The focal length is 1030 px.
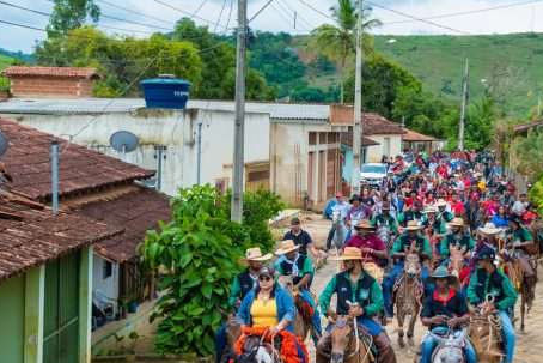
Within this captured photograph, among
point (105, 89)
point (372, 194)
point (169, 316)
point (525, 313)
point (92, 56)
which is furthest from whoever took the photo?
point (92, 56)

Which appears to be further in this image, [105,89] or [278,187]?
[105,89]

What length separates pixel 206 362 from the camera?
1738 centimetres

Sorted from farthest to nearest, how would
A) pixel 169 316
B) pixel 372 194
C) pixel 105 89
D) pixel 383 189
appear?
pixel 105 89
pixel 383 189
pixel 372 194
pixel 169 316

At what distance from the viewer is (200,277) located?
56.0 ft

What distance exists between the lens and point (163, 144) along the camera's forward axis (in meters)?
28.3

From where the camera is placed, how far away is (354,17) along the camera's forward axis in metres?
67.9

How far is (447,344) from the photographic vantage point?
11.7 metres

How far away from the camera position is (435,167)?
61241 mm

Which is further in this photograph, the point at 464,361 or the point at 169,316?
the point at 169,316

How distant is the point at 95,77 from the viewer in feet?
134

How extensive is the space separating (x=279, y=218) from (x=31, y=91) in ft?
35.1

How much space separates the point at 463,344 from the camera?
1191 centimetres

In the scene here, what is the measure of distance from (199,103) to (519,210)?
575 inches

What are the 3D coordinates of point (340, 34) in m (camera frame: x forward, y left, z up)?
(67.66, -4.52, 9.66)

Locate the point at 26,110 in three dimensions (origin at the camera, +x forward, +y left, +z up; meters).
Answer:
(30.11, 7.05, 2.03)

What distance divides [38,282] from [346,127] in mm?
43599

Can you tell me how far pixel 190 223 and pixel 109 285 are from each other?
13.6ft

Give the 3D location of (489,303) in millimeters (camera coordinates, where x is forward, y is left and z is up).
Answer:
(13517, -2902, -1622)

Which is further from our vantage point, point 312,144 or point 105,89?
point 105,89

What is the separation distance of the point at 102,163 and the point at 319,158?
2769 centimetres

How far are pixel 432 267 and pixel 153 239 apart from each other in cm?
552

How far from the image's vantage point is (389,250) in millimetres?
22136
